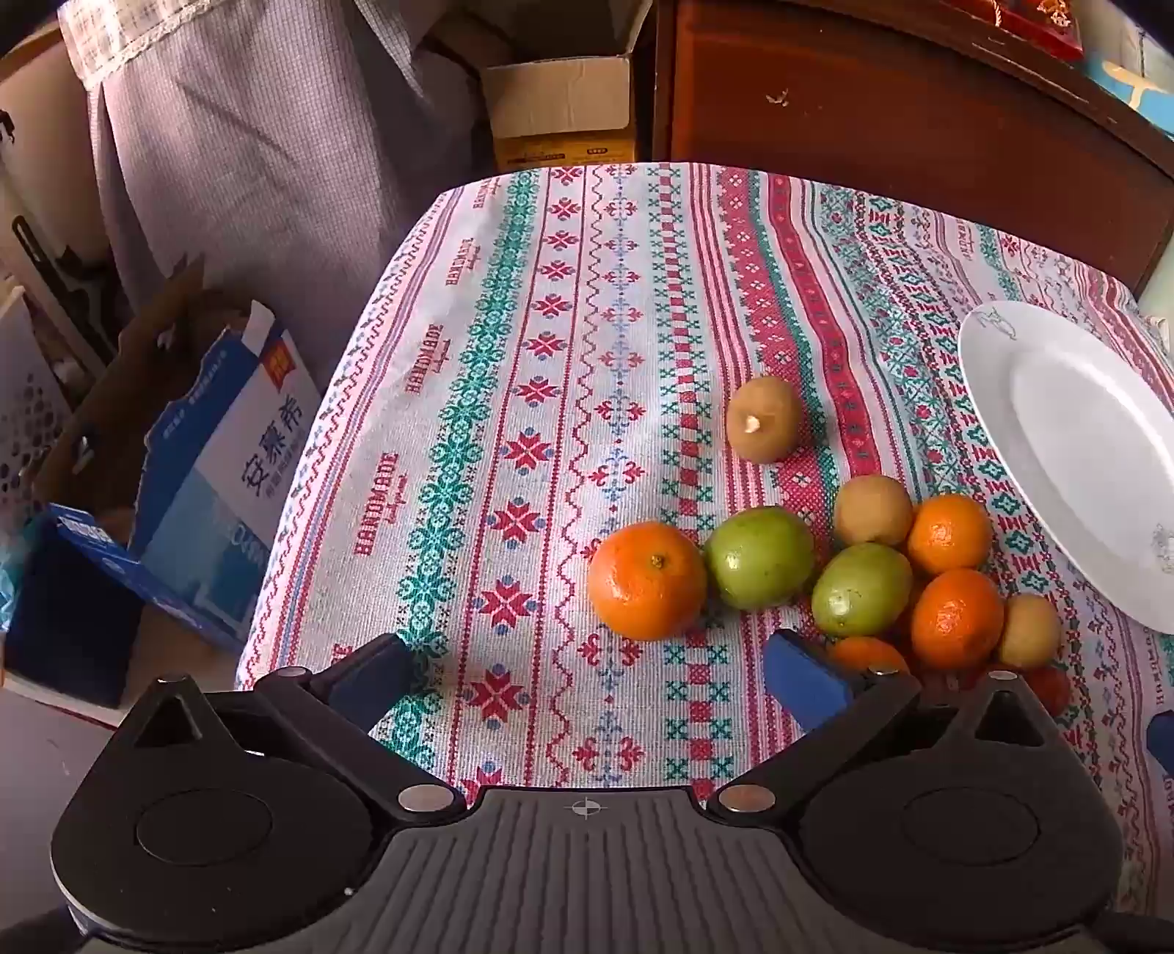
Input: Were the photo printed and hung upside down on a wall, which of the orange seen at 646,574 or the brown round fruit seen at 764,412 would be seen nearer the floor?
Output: The brown round fruit.
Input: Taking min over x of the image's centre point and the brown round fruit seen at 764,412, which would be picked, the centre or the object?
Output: The centre.
